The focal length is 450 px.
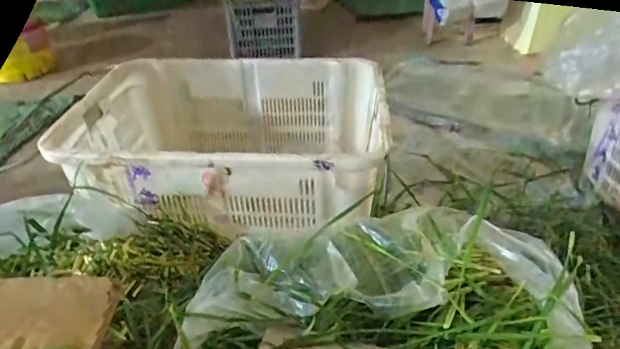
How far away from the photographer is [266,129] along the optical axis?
124.8 centimetres

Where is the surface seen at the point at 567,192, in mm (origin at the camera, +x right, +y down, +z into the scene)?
(752, 52, 1328)

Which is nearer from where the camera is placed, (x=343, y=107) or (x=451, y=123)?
(x=343, y=107)

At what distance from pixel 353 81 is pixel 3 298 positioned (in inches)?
32.61

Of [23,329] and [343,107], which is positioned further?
[343,107]

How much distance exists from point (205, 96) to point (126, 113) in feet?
0.70

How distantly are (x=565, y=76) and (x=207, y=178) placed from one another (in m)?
0.98

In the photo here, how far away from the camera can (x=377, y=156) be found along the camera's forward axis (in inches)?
34.23

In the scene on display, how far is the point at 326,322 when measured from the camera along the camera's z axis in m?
0.62

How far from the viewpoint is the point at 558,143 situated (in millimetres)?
1710

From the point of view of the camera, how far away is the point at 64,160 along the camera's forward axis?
815 millimetres

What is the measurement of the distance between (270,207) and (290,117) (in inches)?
15.25

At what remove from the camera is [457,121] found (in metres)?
1.65

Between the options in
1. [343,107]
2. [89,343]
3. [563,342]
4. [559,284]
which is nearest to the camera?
[89,343]

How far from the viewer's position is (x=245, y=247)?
2.441 feet

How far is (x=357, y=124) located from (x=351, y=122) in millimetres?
21

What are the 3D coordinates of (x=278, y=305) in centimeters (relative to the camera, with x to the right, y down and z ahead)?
(-4.5, 18.7, 65.1)

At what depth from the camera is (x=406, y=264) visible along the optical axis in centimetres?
70.5

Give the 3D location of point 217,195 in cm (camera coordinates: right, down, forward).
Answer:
(-18.0, 4.1, 88.2)

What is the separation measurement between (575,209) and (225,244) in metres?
0.97

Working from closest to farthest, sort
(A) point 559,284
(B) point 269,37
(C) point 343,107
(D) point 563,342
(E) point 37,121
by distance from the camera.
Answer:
(D) point 563,342 → (A) point 559,284 → (C) point 343,107 → (E) point 37,121 → (B) point 269,37

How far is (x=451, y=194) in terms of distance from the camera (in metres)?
1.34

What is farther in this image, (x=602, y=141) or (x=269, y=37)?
(x=269, y=37)
